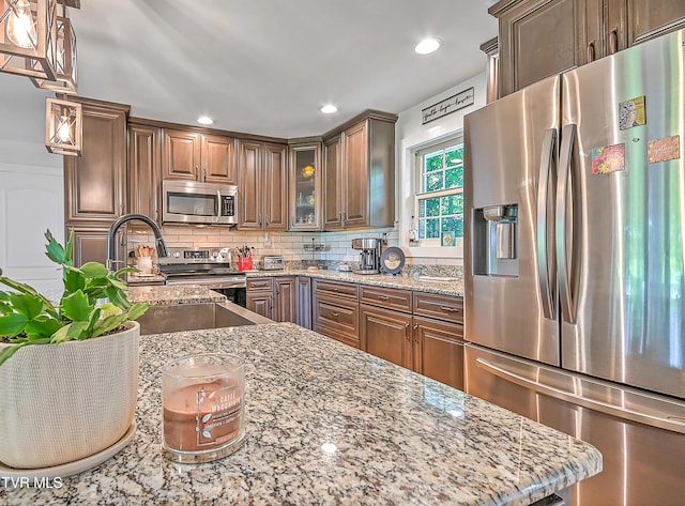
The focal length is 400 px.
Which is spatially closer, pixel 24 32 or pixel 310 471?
pixel 310 471

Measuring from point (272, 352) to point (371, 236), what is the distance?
10.4 ft

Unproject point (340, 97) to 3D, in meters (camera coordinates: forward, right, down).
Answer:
(3.34, -0.01, -1.31)

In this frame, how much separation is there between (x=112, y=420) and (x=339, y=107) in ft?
11.4

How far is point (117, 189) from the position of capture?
11.6 feet

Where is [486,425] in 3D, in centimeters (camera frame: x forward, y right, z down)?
(58, 21, 25)

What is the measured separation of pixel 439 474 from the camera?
1.45ft

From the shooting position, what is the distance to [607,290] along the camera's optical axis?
137cm

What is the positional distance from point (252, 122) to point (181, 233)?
1.42 metres

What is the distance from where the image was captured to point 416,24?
2232 millimetres

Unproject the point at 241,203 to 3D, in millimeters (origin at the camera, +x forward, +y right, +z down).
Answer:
(4281, -1093, -532)

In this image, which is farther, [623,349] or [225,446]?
[623,349]

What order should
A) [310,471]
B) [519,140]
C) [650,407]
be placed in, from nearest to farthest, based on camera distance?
[310,471] → [650,407] → [519,140]

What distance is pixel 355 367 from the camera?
2.80ft

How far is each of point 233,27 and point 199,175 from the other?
6.83ft

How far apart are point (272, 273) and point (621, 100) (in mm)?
3289

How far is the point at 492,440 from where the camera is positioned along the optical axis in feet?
1.73

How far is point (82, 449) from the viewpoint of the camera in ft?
1.43

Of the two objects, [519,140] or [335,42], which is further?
[335,42]

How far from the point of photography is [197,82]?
2994 mm

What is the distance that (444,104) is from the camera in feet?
10.5

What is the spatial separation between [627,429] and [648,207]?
0.75 m

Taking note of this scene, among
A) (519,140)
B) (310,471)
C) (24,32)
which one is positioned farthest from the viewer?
(519,140)
